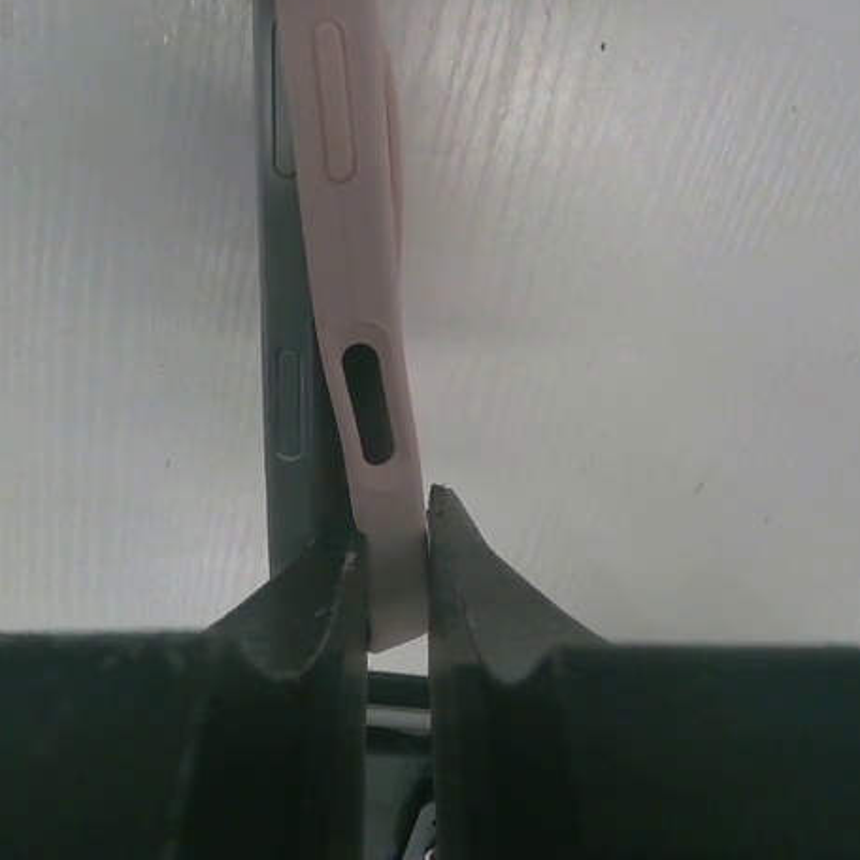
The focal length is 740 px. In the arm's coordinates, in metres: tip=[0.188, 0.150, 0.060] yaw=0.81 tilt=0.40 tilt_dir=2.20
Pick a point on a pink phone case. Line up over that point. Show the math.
Pink phone case: at (327, 12)
Spot straight below the gripper: (400, 504)
Gap right in the picture ≈ -0.009 m
Gap up in the picture ≈ 0.088 m
Picture right, in the arm's axes = (cos(yaw), sin(yaw)) = (cos(0.81), sin(0.81)) = (0.689, 0.724)
Picture up, in the arm's axes = (-sin(yaw), cos(yaw)) = (-0.724, 0.689)
Move = gap right × picture right + gap up × picture up = -0.009 × (0.689, 0.724) + 0.088 × (-0.724, 0.689) = (-0.070, 0.054) m
Goal = tip + move = (0.188, 0.150) + (-0.070, 0.054) = (0.118, 0.204) m
Length of the move = √((-0.070)² + 0.054²) = 0.088 m
Lined up already (within 0.02 m)? 0.088 ≥ 0.02, so no
